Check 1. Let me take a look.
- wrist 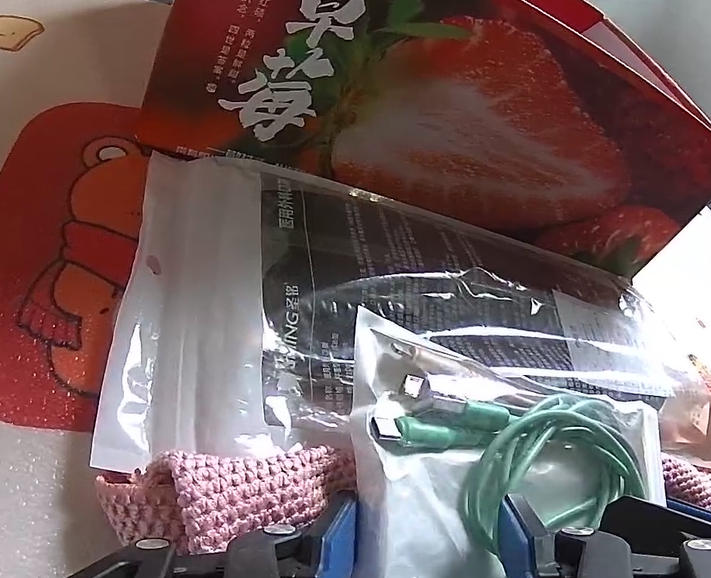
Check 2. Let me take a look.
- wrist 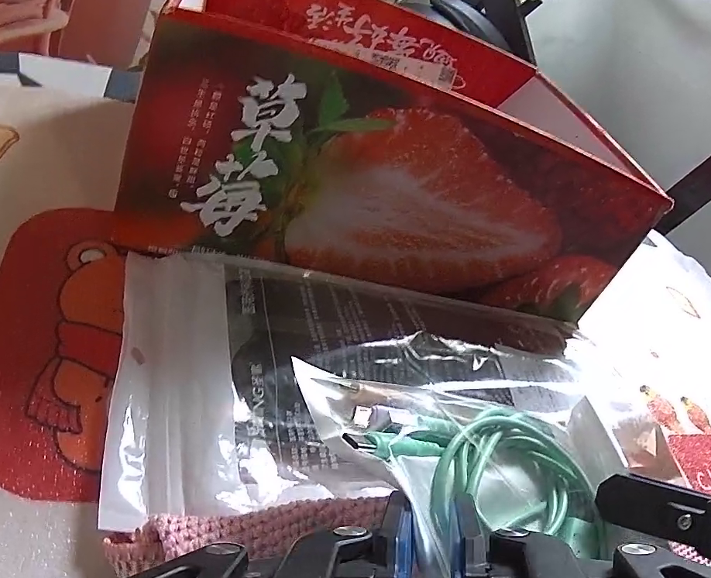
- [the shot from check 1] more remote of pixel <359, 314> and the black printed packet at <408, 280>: The black printed packet at <408, 280>.
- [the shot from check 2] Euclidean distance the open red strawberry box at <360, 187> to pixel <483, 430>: 6.1 in.
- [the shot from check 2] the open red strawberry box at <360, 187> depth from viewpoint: 11.3 in.
